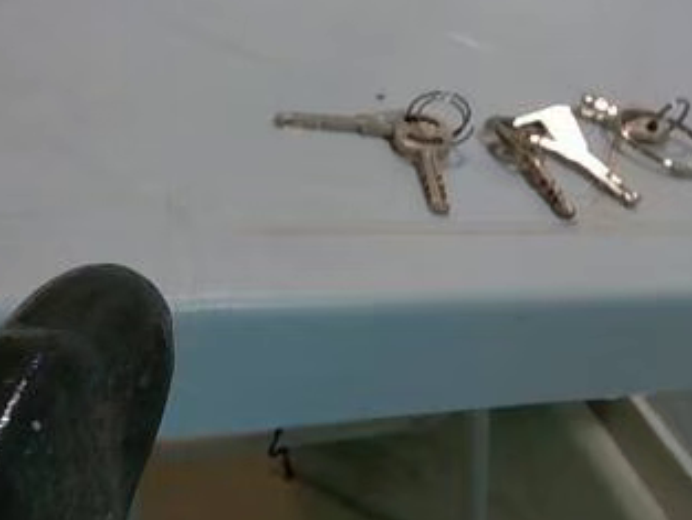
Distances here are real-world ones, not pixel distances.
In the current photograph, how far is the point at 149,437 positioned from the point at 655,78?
381mm

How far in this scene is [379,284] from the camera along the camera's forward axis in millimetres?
236

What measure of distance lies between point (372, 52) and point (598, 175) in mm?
122

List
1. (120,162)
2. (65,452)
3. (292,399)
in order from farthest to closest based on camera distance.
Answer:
(120,162), (292,399), (65,452)

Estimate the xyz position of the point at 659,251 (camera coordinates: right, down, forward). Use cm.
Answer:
(10.0, -0.3, 28.1)

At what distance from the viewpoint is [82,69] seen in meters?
0.322

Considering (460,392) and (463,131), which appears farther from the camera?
(463,131)

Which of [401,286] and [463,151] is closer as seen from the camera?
[401,286]

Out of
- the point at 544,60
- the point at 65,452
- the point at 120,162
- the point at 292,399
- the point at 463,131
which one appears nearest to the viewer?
the point at 65,452

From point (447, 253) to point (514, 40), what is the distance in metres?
0.213

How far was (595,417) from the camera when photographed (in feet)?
4.445

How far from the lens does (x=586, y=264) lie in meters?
0.264

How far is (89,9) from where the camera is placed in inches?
14.85

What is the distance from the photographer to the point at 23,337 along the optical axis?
0.256ft

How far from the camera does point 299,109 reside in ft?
1.062

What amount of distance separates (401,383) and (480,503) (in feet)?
2.284

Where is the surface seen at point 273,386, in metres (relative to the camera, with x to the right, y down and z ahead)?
(-0.018, 0.031, 0.220)

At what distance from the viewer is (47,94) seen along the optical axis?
300 mm

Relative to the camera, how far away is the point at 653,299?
0.843 ft

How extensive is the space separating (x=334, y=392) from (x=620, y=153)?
0.567 feet

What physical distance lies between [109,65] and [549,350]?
192 mm

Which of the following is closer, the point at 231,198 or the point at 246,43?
the point at 231,198

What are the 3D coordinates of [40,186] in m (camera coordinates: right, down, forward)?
(-0.084, -0.020, 0.250)
